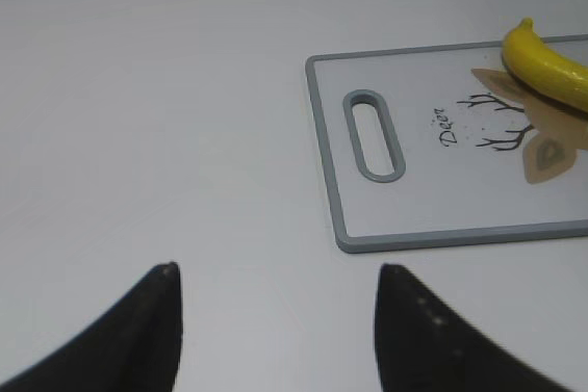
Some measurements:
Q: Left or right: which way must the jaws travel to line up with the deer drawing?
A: right
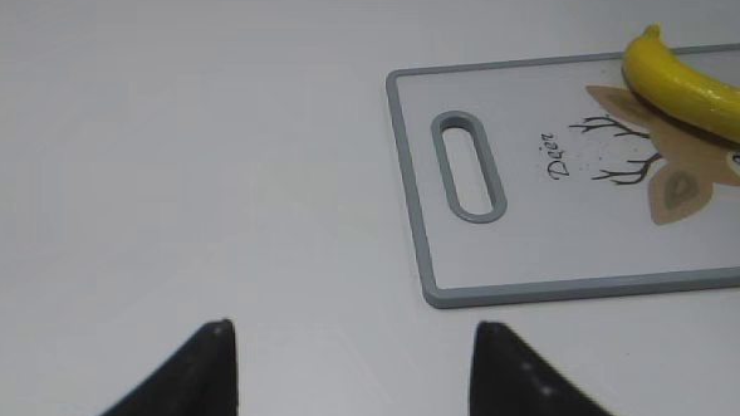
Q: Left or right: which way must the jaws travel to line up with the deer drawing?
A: right
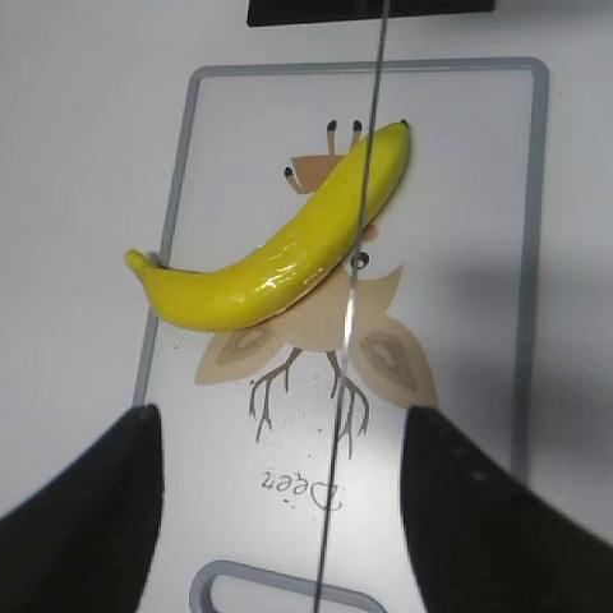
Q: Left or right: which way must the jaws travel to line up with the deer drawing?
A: right
